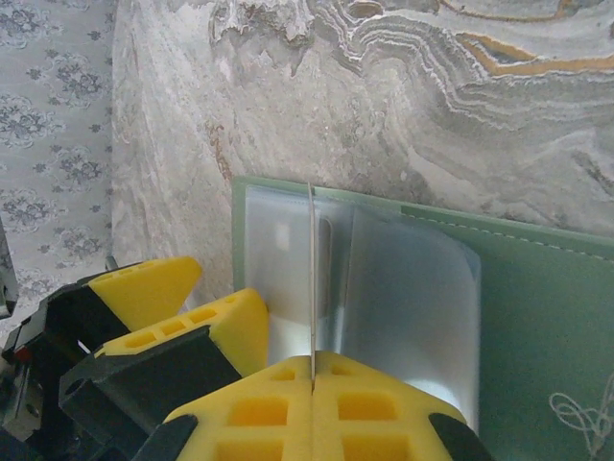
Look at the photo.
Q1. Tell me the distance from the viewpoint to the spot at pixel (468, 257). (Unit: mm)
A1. Maybe 96 mm.

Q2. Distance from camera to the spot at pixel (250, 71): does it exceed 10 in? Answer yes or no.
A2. No.

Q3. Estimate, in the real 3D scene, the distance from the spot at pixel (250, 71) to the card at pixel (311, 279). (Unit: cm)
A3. About 11.1 cm.

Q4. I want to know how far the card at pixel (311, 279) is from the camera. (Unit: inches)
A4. 5.3 in or so.

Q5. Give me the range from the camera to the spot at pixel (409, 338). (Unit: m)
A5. Estimated at 0.109 m.

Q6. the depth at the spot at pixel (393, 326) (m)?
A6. 0.113 m from the camera.

